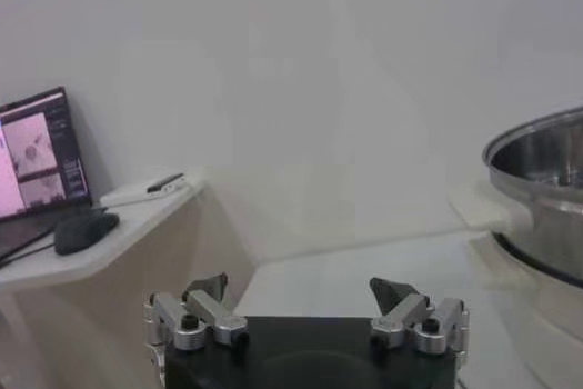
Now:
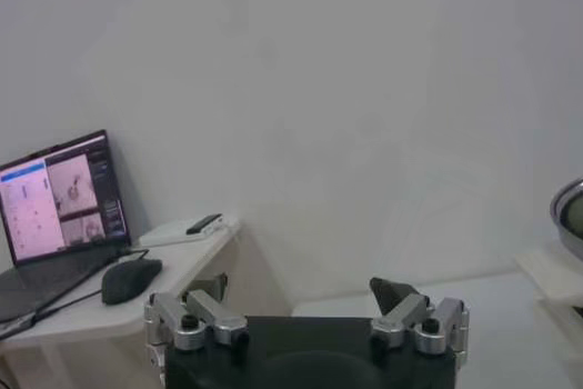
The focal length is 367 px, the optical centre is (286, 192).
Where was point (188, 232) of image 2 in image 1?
[148, 191]
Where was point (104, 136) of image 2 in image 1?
[63, 93]
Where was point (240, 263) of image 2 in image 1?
[203, 225]
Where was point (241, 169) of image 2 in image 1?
[203, 129]
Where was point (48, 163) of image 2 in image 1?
[3, 122]
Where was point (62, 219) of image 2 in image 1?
[20, 180]
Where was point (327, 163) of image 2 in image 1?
[287, 123]
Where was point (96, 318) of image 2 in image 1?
[48, 267]
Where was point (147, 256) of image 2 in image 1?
[105, 211]
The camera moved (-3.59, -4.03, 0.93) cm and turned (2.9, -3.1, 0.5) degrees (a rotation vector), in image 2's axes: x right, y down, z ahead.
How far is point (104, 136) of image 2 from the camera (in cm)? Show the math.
In image 1: (63, 93)
Lens distortion: small
With the camera's turn undone = (63, 93) rotated by (-2.9, 3.1, -0.5) degrees = (91, 117)
Shift in y = 117 - 136 = -19 px
Pixels from centre = 117 - 192 = -75 px
Depth = (focal length * move down - pixels from centre * move ahead) / shift = (367 * (-4.03) - (-75) * 0.93) / (-19) = (-1479.01 - (-69.75)) / (-19) = -1409.26 / (-19) = 74.2 cm
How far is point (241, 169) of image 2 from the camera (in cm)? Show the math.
In image 1: (203, 129)
Lens distortion: small
With the camera's turn undone = (203, 129) rotated by (-2.9, 3.1, -0.5) degrees = (224, 149)
Shift in y = 149 - 169 = -20 px
Pixels from centre = 149 - 192 = -43 px
Depth = (focal length * move down - pixels from centre * move ahead) / shift = (367 * (-4.03) - (-43) * 0.93) / (-20) = (-1479.01 - (-39.99)) / (-20) = -1439.02 / (-20) = 72.0 cm
